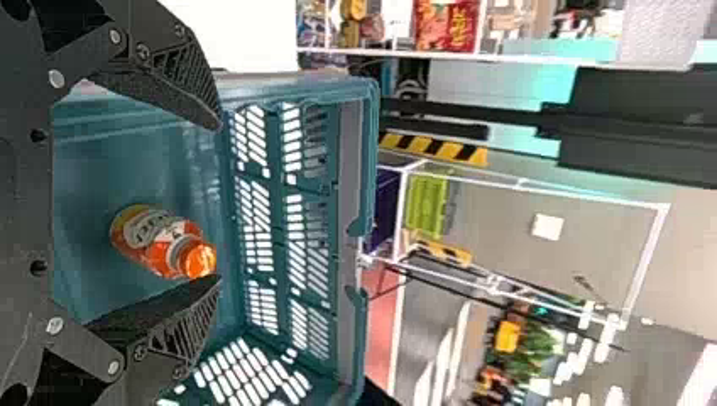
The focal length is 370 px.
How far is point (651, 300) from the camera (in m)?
1.75
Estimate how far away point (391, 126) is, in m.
1.73
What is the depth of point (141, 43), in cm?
11.9
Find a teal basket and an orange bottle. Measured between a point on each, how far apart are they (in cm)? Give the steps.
Teal basket: pixel (269, 181), depth ≈ 49.1 cm
Orange bottle: pixel (156, 237), depth ≈ 37.8 cm
Offset in the image plane ≈ 11.1 cm
Depth offset = 49.1 - 37.8 = 11.3 cm
Distance = √(offset in the image plane² + depth offset²) = √(11.1² + 11.3²) = 15.8 cm
